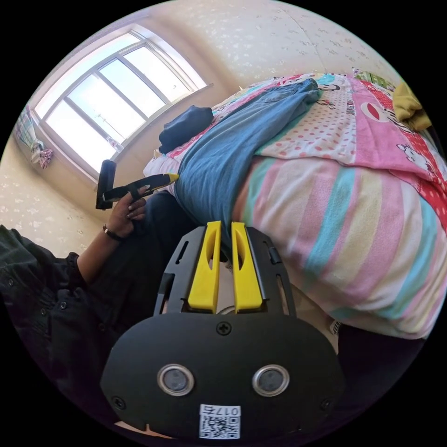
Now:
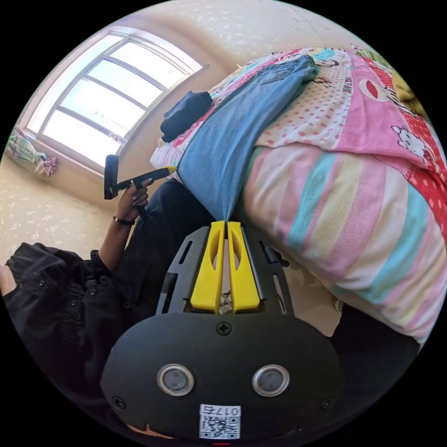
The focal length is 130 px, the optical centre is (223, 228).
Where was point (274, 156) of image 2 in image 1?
[290, 167]
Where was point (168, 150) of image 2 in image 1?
[163, 161]
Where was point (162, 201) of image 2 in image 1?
[152, 213]
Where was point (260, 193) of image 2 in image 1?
[274, 206]
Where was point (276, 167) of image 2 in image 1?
[294, 179]
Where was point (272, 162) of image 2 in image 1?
[288, 173]
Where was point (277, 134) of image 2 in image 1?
[289, 147]
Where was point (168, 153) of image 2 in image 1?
[164, 164]
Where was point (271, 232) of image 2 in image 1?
[284, 252]
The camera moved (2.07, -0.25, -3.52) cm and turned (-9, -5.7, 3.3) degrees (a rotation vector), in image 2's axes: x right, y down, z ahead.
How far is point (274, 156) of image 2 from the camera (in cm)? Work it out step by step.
In image 1: (290, 167)
Lens distortion: too large to triangulate
Depth by eye ≈ 14.6 cm
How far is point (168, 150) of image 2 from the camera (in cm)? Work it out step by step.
In image 1: (163, 161)
Lens distortion: too large to triangulate
Depth by eye ≈ 54.0 cm
